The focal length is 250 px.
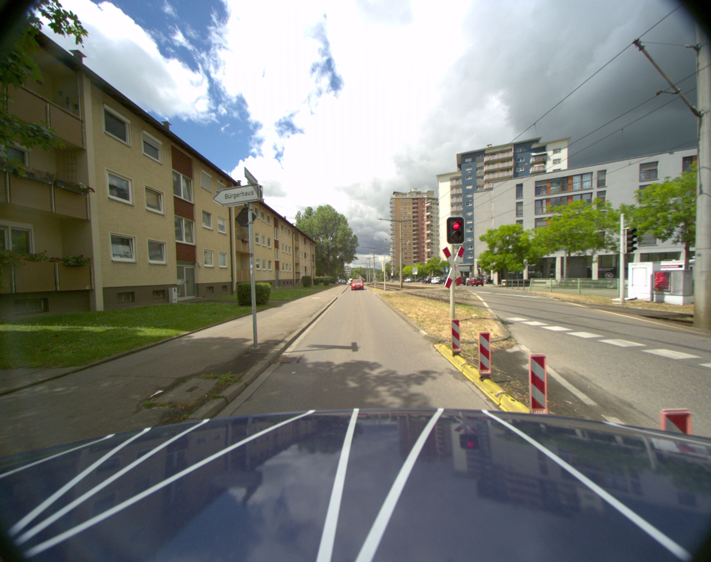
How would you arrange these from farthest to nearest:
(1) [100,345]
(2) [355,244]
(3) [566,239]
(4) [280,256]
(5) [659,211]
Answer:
(2) [355,244]
(4) [280,256]
(3) [566,239]
(5) [659,211]
(1) [100,345]

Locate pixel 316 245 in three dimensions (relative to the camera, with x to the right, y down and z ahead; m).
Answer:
(-10.56, -10.03, 65.50)

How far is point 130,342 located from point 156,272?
9.19 meters

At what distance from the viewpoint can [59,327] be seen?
23.6ft

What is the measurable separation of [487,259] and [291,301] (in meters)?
25.7

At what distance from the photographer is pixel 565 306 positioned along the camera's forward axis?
12382 mm

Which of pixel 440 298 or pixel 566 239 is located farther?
pixel 566 239

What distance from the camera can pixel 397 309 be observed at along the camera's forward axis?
12.1 m

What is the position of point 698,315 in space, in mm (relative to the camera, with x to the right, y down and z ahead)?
(8469, 786, 6196)

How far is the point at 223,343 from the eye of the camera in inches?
250

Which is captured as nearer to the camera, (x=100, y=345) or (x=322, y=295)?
(x=100, y=345)

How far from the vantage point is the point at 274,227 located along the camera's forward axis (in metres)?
31.6

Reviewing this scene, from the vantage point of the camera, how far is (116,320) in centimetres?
829

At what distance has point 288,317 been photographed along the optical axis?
10567mm

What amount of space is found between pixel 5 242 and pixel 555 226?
32311mm

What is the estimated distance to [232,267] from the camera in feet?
68.8

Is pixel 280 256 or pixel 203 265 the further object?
pixel 280 256

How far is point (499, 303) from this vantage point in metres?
14.3

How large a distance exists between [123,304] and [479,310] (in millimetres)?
16535

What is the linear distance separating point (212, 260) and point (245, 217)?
15.7 m

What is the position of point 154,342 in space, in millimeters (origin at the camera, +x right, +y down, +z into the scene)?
(-4987, 1451, 6139)

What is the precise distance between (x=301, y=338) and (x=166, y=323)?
5.03m

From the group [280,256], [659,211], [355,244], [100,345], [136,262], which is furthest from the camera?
[355,244]
